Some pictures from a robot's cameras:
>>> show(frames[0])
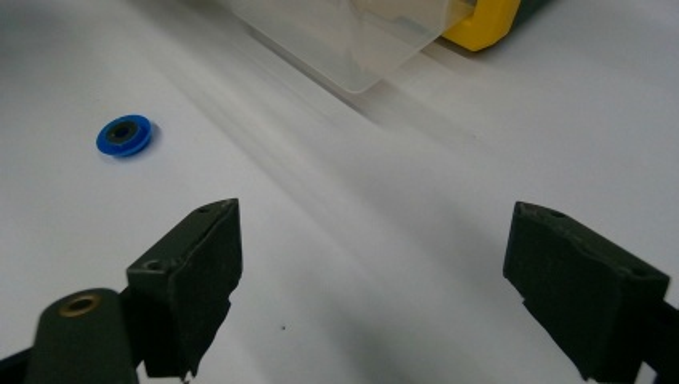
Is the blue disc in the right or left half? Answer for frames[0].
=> left
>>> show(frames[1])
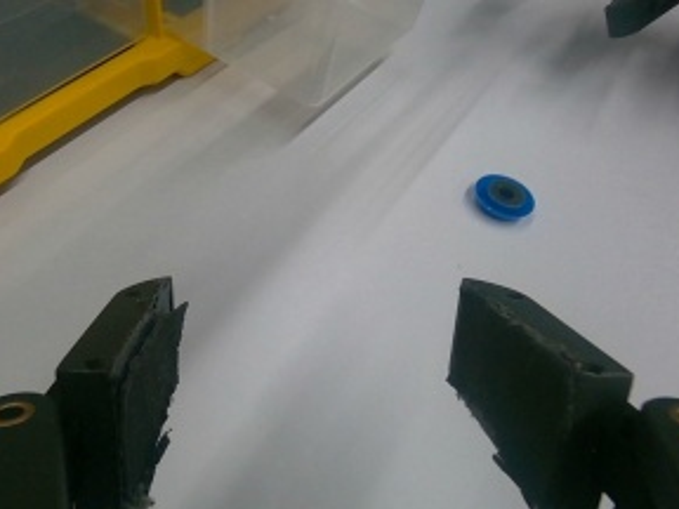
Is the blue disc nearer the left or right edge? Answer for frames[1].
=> right
